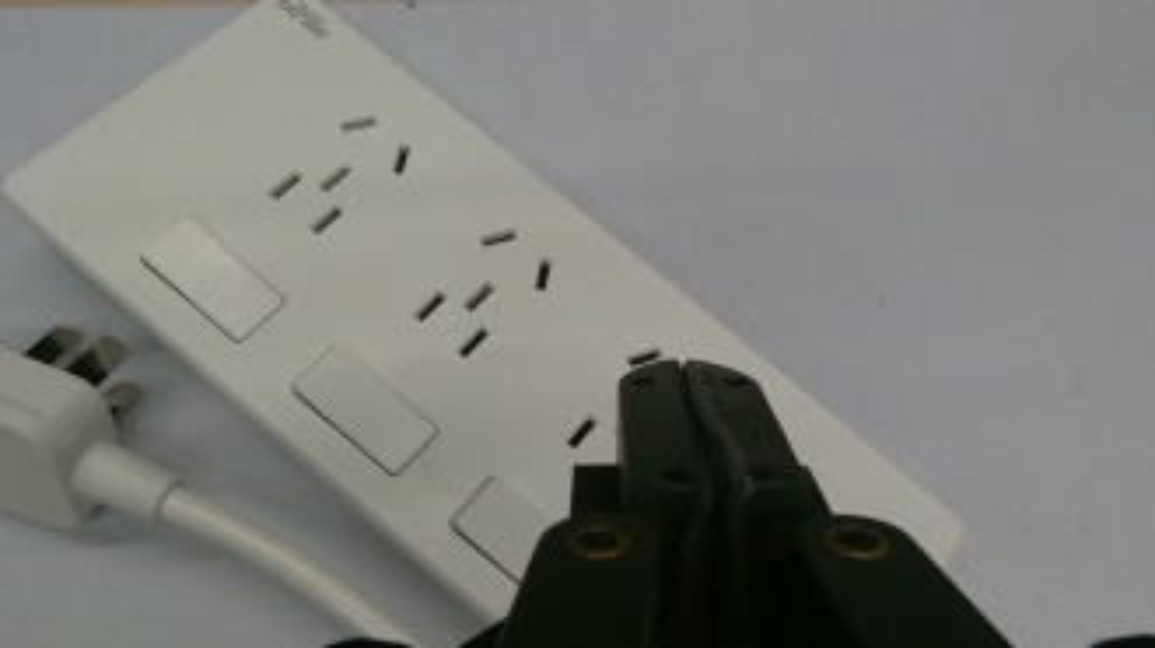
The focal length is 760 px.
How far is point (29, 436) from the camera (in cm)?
13.7
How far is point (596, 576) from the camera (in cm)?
7.0
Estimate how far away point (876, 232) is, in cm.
22.5
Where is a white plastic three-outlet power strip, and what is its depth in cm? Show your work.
Pixel: (404, 306)
Edges: (361, 510), (593, 225)
Size in the image = √((593 − 361)² + (510 − 225)²) = 367 px
Physical size ≈ 8.4 cm
Distance = focal length × physical size ÷ size in the image = 760 × 8.4 ÷ 367 = 17.4 cm
